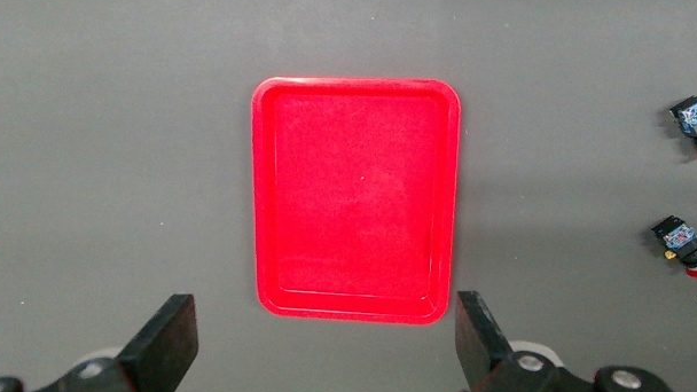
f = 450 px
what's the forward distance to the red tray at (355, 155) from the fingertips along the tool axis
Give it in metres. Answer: 0.44m in the pointing direction.
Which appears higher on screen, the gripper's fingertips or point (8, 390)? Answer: In the picture, the gripper's fingertips appear higher than point (8, 390).
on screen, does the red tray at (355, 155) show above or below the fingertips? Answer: The red tray at (355, 155) appears above the fingertips in the photo.
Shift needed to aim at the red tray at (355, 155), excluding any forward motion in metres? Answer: 0.01m to the right and 0.02m up.
